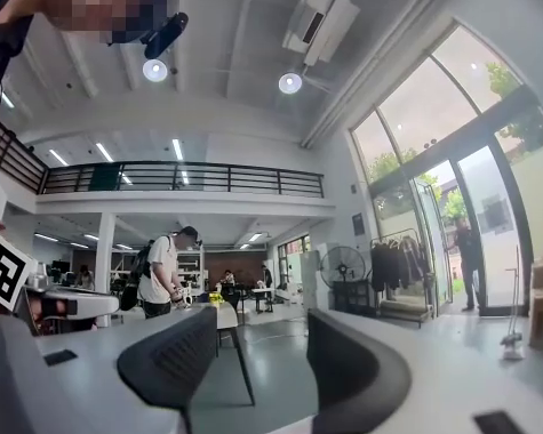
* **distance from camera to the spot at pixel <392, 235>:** 10.2 feet
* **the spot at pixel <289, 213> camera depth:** 13.7 feet
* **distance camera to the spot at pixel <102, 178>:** 10.3 feet
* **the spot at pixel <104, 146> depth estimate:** 15.4 feet
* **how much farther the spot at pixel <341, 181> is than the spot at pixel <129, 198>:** 4.5 feet
